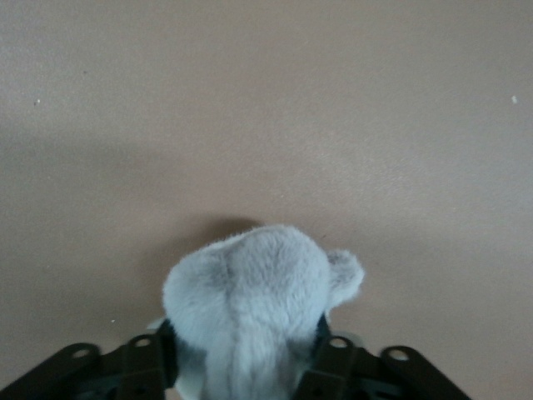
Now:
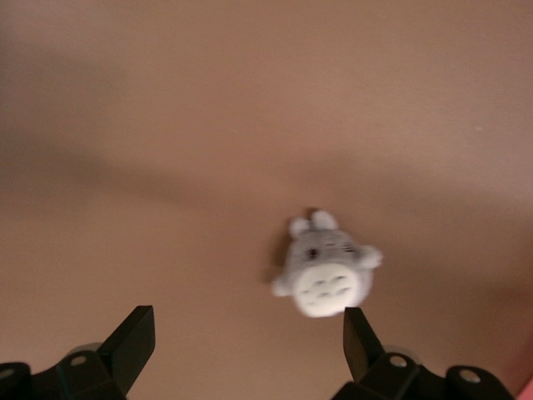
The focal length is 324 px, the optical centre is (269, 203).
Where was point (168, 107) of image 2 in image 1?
out of view
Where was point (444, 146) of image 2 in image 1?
[461, 131]
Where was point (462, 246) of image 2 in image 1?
[516, 314]
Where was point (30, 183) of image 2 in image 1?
out of view
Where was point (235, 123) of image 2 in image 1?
[36, 81]
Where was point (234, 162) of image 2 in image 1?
[42, 167]
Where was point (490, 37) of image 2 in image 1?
out of view
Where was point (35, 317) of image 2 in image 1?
out of view
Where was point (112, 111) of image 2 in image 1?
out of view
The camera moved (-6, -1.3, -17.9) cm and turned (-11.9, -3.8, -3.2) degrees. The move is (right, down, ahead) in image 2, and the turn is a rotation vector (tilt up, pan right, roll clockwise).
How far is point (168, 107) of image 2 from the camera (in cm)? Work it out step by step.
Same point in image 1: out of view, so can't triangulate
Estimated depth ≈ 30.5 cm
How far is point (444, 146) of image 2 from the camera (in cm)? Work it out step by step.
Same point in image 1: (461, 131)
Lens distortion: small
Corrected for the turn = (461, 131) rotated by (11.9, 3.8, 3.2) degrees = (513, 64)
Parallax in y = 64 - 146 = -82 px
Pixels from centre = 64 - 203 = -139 px
Depth = (focal length * move down - pixels from centre * move ahead) / parallax = (324 * (-1.3) - (-139) * (-17.9)) / (-82) = (-421.2 - 2488.1) / (-82) = -2909.3 / (-82) = 35.5 cm
